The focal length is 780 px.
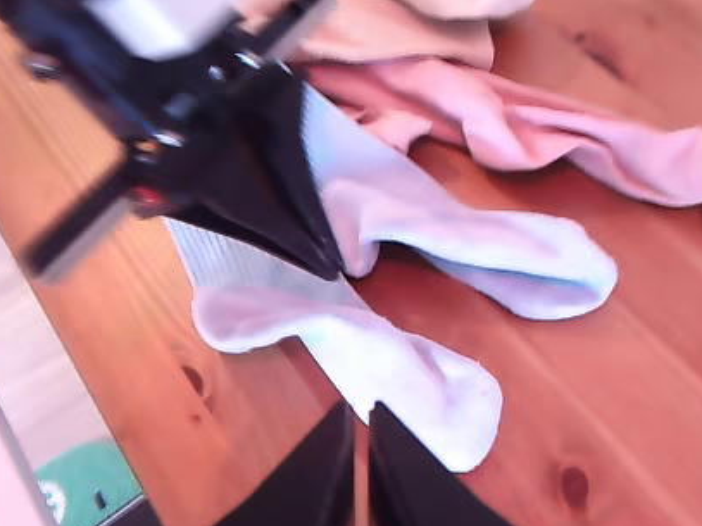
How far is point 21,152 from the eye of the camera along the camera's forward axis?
18.16 inches

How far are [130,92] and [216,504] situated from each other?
0.182m

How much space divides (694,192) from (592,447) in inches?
5.05

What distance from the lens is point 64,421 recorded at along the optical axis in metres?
0.373

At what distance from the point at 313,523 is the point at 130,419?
299mm

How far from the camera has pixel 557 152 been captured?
376mm

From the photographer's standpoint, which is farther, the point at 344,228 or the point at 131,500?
the point at 344,228

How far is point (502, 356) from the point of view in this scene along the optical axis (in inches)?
14.08

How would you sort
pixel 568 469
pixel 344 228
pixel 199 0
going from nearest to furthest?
pixel 199 0 < pixel 568 469 < pixel 344 228

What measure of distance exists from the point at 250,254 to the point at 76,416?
11.3 centimetres

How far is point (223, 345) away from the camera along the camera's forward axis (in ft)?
1.138

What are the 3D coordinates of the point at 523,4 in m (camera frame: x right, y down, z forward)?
(0.094, -0.140, 0.425)

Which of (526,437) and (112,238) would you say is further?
(112,238)

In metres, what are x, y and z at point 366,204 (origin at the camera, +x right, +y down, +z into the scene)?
(0.008, -0.029, 0.388)

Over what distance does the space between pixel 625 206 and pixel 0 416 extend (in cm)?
31.9

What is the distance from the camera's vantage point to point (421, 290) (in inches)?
14.97

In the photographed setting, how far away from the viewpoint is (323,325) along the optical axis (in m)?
0.331

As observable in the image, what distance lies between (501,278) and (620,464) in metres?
0.095

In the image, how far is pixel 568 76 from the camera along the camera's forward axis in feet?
1.413

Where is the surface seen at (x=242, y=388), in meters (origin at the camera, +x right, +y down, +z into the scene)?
(-0.051, 0.059, 0.368)

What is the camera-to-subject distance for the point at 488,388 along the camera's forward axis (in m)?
0.320

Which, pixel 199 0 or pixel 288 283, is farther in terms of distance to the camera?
pixel 288 283

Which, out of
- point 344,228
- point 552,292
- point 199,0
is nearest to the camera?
point 199,0
